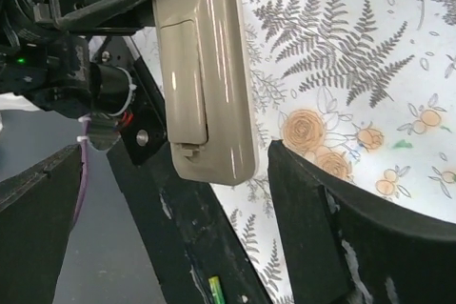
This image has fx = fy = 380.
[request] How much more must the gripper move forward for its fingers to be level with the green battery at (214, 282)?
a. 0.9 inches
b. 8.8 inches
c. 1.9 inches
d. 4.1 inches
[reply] a. 0.9 inches
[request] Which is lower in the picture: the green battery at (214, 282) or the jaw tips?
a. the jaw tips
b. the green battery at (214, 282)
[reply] b. the green battery at (214, 282)
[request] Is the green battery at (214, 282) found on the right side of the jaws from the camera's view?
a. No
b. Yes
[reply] b. Yes
